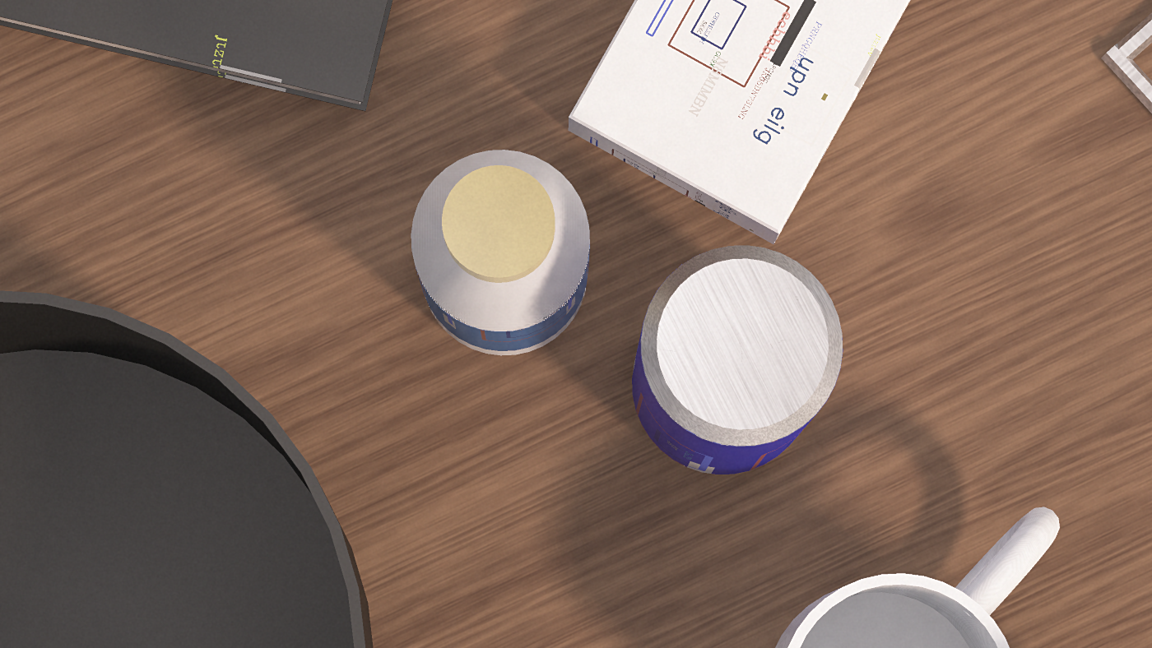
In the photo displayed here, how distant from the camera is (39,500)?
1.175 meters

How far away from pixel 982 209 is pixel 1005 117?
28mm

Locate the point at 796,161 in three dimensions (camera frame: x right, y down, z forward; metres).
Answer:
(0.064, -0.047, 1.161)

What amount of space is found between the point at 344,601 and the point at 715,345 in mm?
178

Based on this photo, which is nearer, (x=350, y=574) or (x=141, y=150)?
(x=350, y=574)

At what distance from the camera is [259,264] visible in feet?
3.890

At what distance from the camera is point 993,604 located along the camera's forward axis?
3.647ft

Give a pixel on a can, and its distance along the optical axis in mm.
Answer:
[735, 358], 1049 mm

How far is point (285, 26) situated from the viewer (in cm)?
117.3

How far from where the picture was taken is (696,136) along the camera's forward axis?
116.1cm

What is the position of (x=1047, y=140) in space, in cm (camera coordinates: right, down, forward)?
(14.0, -5.5, 119.0)

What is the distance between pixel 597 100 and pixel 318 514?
0.479 feet

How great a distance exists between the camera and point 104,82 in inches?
46.88

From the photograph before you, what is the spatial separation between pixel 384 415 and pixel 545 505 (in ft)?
0.178

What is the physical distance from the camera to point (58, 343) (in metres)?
1.159

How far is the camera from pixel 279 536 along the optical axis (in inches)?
46.21

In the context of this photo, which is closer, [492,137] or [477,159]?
[477,159]
